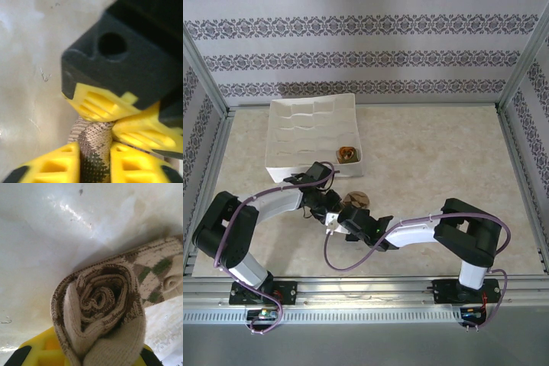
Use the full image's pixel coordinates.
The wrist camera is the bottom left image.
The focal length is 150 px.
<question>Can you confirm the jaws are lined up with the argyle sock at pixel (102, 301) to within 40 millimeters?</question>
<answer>yes</answer>
